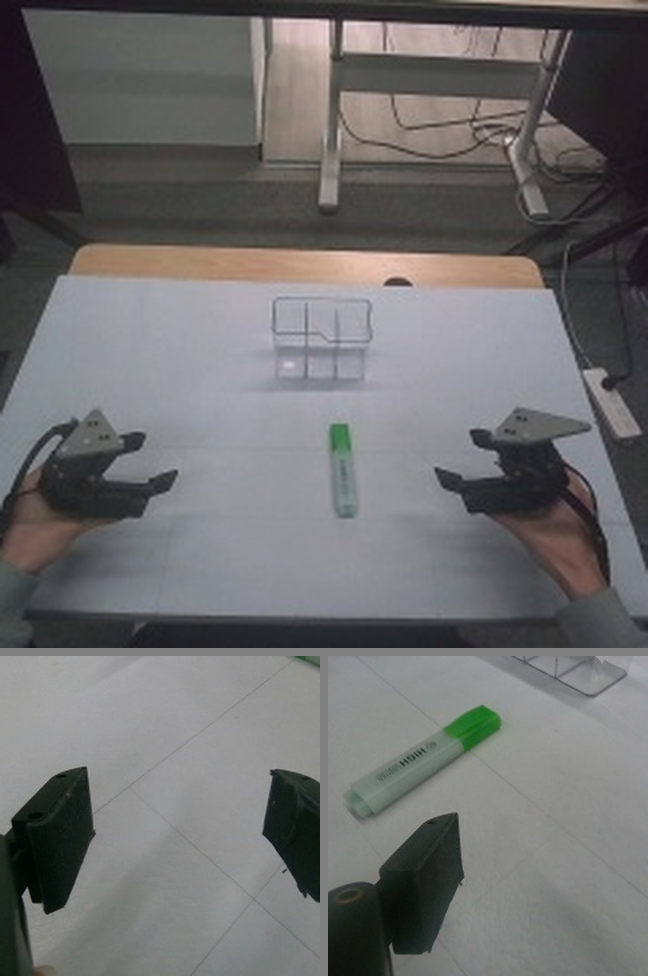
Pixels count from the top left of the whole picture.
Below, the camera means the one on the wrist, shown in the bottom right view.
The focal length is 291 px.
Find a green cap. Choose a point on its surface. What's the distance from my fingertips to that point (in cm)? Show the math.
Where the fingertips would meet: at (553, 832), depth ≈ 11.2 cm
Green cap: at (475, 727), depth ≈ 21.4 cm
Forward = object depth - fingertip depth = 21.4 - 11.2 = 10.2 cm
Right of the fingertips ≈ -4.9 cm
Down from the fingertips ≈ -7.2 cm
Distance = sqrt(forward^2 + right^2 + down^2) = sqrt(10.2^2 + (-4.9)^2 + (-7.2)^2) = 13.4 cm
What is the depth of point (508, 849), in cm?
17.3
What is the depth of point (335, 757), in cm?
21.7
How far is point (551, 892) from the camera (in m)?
0.16
